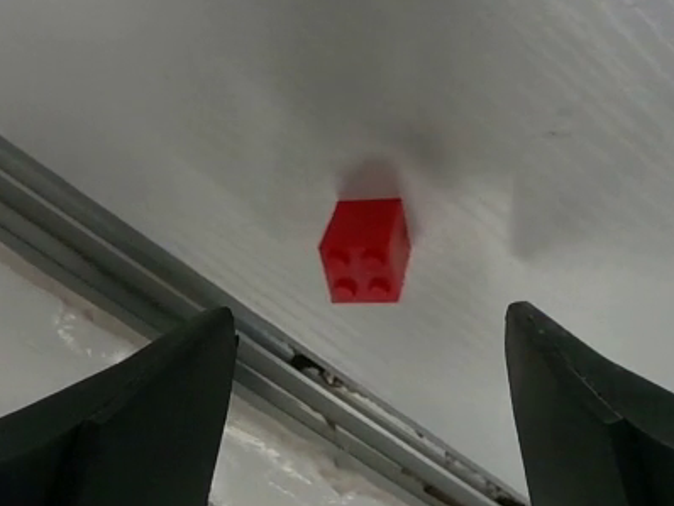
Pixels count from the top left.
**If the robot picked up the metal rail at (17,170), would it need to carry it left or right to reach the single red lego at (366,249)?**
right

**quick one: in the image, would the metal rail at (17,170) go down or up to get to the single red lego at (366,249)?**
down

